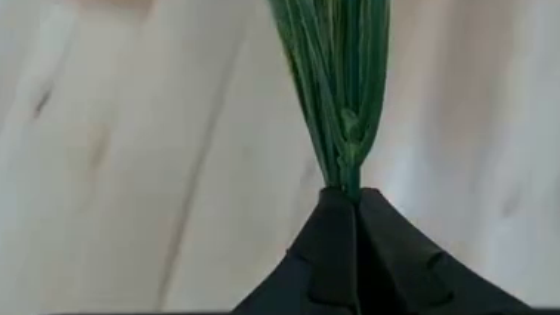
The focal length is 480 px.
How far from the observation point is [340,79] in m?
0.105

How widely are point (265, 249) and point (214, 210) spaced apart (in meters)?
0.028

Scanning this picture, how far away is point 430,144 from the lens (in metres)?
0.215

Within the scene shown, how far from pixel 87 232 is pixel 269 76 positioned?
0.346 ft

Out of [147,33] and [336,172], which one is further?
[147,33]

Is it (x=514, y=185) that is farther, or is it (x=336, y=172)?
(x=514, y=185)

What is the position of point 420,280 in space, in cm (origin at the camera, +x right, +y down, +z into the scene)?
(1.9, 1.7, 6.6)

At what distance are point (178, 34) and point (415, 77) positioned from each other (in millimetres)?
113

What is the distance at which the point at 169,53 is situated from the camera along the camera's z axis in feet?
0.731

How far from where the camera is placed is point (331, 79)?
4.13 inches

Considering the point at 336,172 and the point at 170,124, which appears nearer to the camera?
the point at 336,172

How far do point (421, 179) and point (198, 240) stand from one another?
0.102 meters

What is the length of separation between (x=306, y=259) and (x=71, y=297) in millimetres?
173

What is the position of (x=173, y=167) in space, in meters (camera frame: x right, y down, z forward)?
(-0.047, 0.004, 0.217)

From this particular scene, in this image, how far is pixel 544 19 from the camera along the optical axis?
22.1 cm

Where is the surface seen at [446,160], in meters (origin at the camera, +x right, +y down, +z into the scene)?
(0.076, 0.001, 0.214)

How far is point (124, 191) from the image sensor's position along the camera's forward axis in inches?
8.50

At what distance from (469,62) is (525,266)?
3.77 inches

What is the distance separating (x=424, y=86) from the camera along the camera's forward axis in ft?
0.717

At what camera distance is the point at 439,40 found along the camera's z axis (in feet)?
0.725

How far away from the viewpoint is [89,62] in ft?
0.732
